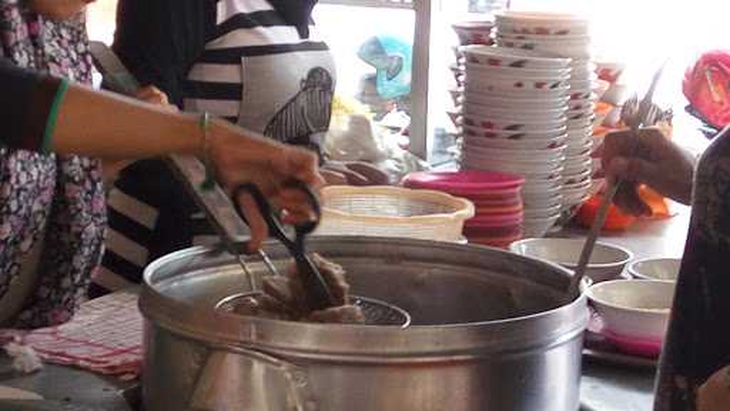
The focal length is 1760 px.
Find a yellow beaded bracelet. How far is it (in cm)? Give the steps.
Pixel: (206, 151)
Edge pixels: (204, 113), (208, 189)
Size in pixels = √((208 - 204)² + (189 - 113)²) = 76 px
Physical size ≈ 7.4 cm
Distance = focal length · physical size / size in pixels = 1760 · 7.4 / 76 = 171.4 cm
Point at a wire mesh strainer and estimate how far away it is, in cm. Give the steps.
Pixel: (364, 303)
Edge pixels: (218, 301), (409, 316)
Size in pixels = √((409 - 218)² + (316 - 301)²) = 192 px
Physical size ≈ 19.8 cm
Distance = focal length · physical size / size in pixels = 1760 · 19.8 / 192 = 181.5 cm
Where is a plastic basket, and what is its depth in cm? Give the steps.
Pixel: (392, 213)
Edge pixels: (322, 209), (472, 216)
Size in pixels = √((472 - 322)² + (216 - 209)²) = 150 px
Physical size ≈ 20.6 cm
Distance = focal length · physical size / size in pixels = 1760 · 20.6 / 150 = 241.7 cm
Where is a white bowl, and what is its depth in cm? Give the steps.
Pixel: (571, 254)
Edge pixels: (512, 244), (626, 263)
Size in pixels = √((626 - 512)² + (263 - 244)²) = 116 px
Physical size ≈ 16.4 cm
Distance = focal length · physical size / size in pixels = 1760 · 16.4 / 116 = 248.8 cm
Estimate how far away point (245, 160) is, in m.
1.718
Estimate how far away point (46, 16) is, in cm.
208.3
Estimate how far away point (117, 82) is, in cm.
243.2
